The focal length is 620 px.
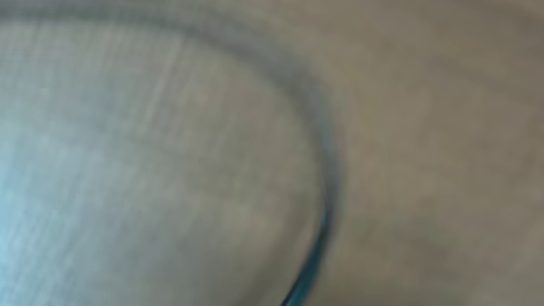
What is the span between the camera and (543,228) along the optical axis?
7.19 inches

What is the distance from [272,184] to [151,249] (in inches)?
1.46

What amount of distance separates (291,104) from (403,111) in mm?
33

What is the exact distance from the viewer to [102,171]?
0.532 ft

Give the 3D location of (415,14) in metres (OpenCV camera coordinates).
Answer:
(0.041, -0.041, 0.192)

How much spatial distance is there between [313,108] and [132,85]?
5.1 centimetres

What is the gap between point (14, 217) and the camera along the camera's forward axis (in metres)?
0.15

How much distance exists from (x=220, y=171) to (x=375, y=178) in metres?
0.04

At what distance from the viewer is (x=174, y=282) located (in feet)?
0.52

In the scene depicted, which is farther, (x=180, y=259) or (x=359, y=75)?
(x=359, y=75)

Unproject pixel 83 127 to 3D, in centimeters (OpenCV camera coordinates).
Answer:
(-5.1, -0.7, 16.4)

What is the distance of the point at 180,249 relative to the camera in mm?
161

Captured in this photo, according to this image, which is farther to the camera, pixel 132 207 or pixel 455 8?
pixel 455 8

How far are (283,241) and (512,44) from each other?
0.09 meters

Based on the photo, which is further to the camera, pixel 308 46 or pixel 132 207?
pixel 308 46

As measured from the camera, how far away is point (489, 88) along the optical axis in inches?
7.48

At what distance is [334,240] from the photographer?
0.17 meters

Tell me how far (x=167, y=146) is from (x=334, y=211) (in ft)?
0.16

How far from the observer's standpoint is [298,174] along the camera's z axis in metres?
0.17

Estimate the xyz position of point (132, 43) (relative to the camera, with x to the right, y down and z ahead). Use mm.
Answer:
(-39, -31, 173)

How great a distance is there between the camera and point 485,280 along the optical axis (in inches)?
6.91
